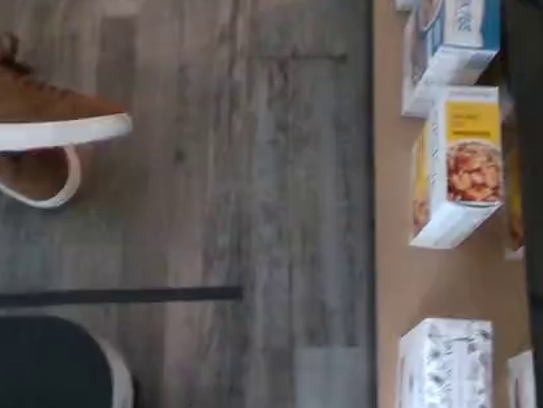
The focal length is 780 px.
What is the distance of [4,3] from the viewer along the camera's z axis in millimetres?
1190

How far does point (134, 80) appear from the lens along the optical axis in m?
1.150

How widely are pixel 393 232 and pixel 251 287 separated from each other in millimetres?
204

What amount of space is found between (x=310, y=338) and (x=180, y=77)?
1.386ft

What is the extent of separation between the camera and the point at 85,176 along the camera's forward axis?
110.5 centimetres

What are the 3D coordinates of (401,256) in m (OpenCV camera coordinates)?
(0.166, 0.066, 1.001)

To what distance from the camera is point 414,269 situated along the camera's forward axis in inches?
39.19

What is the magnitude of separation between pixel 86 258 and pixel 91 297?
0.054 metres

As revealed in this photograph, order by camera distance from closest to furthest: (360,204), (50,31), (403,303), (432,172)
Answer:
(432,172) → (403,303) → (360,204) → (50,31)

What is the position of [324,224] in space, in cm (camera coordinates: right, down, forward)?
(7.4, 2.9, 108.3)

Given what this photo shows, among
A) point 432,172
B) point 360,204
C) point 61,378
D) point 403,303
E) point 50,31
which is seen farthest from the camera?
point 50,31

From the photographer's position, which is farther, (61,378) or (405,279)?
(405,279)

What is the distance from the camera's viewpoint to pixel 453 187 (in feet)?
2.671

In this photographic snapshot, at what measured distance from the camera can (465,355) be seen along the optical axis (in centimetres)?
78.4

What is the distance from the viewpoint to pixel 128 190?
3.604 feet

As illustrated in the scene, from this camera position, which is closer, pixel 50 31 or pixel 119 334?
pixel 119 334

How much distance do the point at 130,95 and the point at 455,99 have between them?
504mm

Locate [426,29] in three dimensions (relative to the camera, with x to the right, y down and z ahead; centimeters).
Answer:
(18.3, -20.6, 92.7)

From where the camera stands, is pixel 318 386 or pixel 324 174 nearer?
pixel 318 386

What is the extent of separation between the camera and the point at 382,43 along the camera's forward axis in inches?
42.72

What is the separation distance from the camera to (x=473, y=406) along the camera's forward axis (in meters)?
0.768

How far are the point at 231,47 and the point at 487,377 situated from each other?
62.0 centimetres

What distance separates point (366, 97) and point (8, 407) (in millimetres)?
670
